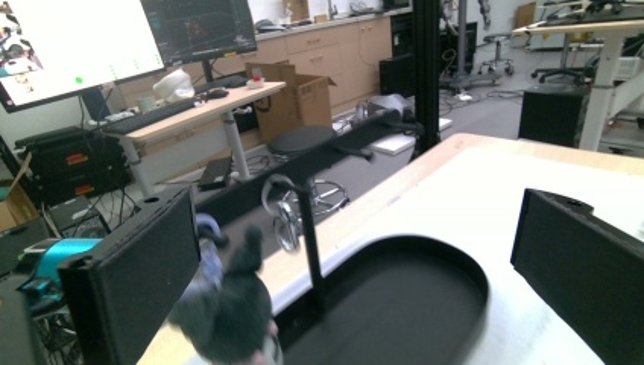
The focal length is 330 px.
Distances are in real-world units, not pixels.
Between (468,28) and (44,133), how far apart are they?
13.735 ft

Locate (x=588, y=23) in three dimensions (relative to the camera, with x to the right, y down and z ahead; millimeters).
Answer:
(1264, -754, 1553)

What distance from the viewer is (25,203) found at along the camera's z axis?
6.228 ft

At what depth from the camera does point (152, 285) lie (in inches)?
2.77

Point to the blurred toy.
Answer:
(222,312)

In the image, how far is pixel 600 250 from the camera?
2.61 inches

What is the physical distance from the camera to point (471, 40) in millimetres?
3891

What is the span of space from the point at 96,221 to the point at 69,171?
115.2cm

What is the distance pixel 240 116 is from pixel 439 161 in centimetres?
214.6

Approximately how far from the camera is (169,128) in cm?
121.1

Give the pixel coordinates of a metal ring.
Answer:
[284,221]

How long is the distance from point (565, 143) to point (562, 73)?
5.485 feet

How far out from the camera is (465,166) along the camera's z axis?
23.87 inches

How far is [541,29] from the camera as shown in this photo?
1.676 m

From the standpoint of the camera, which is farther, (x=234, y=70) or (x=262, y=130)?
(x=262, y=130)

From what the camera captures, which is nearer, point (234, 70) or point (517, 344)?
point (517, 344)

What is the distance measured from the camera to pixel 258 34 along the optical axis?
2.518 metres

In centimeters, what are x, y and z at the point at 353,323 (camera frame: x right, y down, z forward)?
(3.2, 14.6, 34.2)

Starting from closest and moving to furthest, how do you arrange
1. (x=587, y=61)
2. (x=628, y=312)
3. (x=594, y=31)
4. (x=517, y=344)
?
(x=628, y=312) → (x=517, y=344) → (x=594, y=31) → (x=587, y=61)
